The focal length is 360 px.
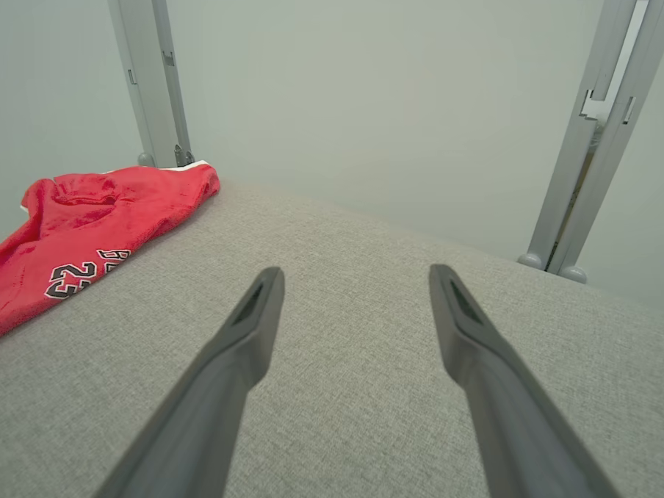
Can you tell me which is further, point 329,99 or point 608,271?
point 329,99

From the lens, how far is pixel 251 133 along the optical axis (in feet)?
3.001

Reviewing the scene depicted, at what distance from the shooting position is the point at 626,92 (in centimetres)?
45.4

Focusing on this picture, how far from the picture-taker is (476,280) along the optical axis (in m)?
0.310

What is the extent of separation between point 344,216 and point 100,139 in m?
0.845

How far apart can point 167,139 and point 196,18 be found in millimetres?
360

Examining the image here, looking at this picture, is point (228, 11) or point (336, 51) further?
point (228, 11)

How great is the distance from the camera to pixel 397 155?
0.691 meters

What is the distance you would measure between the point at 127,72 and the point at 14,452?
3.369 feet

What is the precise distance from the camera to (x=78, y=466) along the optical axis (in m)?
0.174

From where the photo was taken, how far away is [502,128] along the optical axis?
56.1 centimetres

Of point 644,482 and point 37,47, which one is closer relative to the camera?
point 644,482

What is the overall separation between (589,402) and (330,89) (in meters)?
0.682

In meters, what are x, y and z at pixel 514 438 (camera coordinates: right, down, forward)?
(0.031, 0.032, 0.060)

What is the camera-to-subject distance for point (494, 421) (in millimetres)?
65

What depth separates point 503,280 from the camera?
31.1 centimetres

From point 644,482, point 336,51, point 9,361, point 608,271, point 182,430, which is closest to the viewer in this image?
point 182,430

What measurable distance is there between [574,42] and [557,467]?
594mm

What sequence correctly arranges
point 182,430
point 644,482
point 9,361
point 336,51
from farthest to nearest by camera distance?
point 336,51, point 9,361, point 644,482, point 182,430

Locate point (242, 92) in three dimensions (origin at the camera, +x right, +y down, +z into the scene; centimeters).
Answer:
(-21.6, -38.1, 87.7)

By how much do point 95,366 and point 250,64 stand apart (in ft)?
2.566

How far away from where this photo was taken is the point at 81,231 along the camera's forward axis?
0.326m

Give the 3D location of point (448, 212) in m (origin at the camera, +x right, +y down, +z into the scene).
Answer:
(0.218, -0.068, 0.673)
